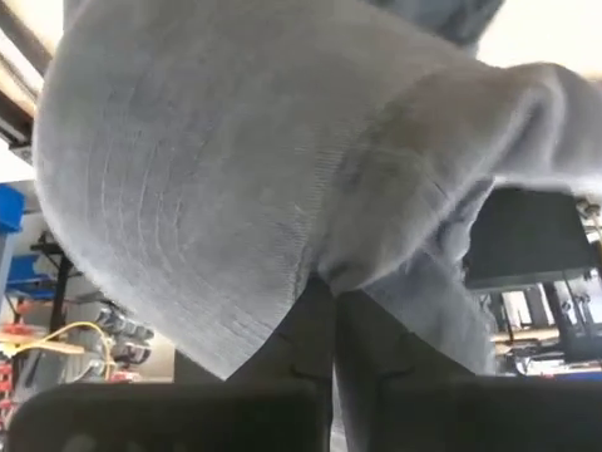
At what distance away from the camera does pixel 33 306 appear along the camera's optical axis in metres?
2.641

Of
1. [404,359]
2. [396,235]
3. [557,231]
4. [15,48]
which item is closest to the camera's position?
[404,359]

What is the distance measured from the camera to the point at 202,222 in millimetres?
124

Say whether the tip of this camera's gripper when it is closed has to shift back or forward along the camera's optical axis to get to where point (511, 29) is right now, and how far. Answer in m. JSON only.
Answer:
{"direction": "forward", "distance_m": 0.157}

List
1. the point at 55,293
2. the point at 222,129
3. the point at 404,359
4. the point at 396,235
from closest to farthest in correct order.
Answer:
the point at 404,359, the point at 396,235, the point at 222,129, the point at 55,293

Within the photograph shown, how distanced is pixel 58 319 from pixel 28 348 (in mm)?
613

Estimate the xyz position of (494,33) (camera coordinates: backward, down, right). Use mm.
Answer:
(-269, -127, 128)

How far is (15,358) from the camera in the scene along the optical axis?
6.480 feet

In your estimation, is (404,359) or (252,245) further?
(252,245)

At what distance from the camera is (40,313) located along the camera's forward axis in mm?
2582

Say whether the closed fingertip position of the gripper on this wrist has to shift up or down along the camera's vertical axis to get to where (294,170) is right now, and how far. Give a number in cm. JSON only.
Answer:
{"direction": "up", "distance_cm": 3.5}

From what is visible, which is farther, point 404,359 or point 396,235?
point 396,235

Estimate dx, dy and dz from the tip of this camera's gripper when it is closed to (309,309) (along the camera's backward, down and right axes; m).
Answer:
(0.025, -0.002, -0.007)

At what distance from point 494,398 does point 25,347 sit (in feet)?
7.584

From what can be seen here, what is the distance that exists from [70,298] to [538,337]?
3.120m

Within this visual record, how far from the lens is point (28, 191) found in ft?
7.125

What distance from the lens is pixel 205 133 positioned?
0.409 feet

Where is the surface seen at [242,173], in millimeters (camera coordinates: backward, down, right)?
(-119, -15, -17)

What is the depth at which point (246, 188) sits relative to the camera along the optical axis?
11.8 centimetres

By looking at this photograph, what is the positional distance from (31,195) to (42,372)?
94.8cm

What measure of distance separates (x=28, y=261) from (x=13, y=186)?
907 millimetres

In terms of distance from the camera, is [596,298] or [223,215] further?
[596,298]

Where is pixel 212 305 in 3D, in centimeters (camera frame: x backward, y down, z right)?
(-12.5, 2.5, -2.7)

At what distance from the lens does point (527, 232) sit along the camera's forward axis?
84.84 inches

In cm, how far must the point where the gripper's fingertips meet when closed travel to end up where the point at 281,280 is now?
1.4

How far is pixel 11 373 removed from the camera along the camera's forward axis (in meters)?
1.983

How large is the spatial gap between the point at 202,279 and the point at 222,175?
0.033m
